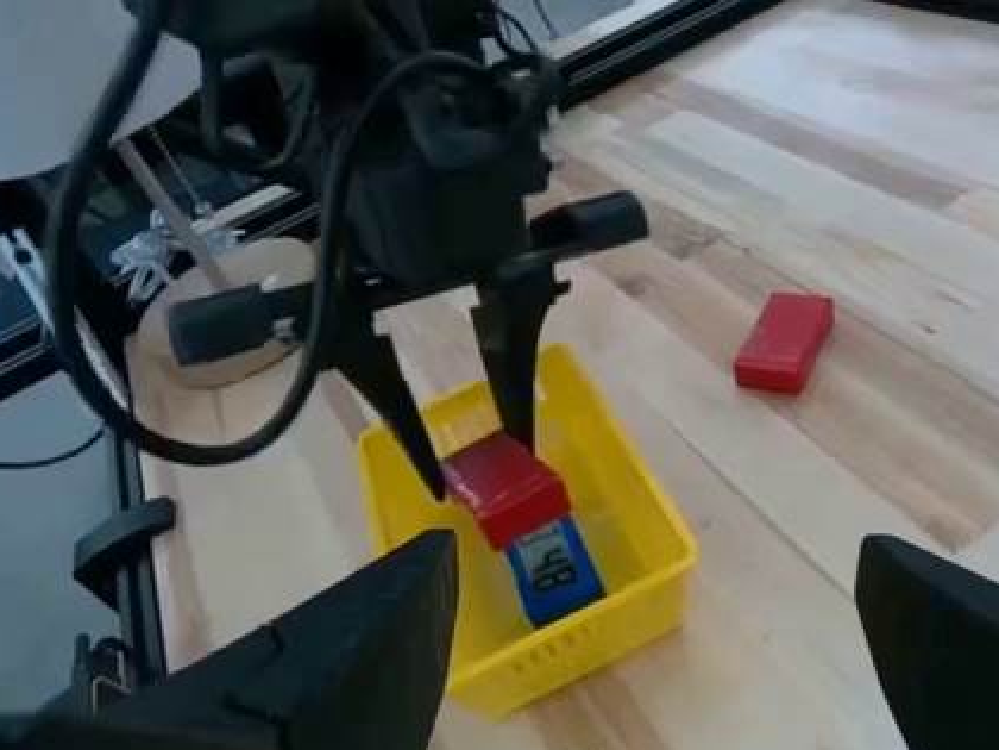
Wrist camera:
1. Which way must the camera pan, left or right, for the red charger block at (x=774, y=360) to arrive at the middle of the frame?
right
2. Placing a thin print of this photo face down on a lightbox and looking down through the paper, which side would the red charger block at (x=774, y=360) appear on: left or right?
left
